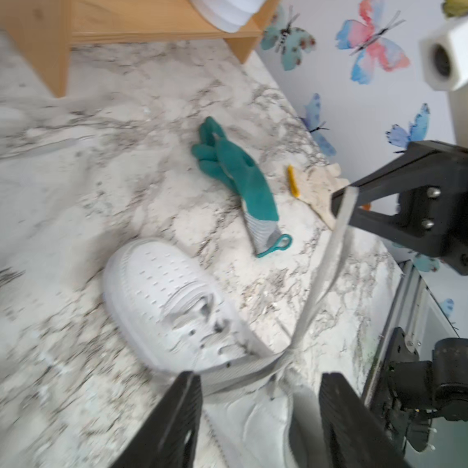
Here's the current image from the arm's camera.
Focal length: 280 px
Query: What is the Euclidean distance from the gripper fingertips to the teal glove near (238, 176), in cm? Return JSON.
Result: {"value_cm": 31.2}
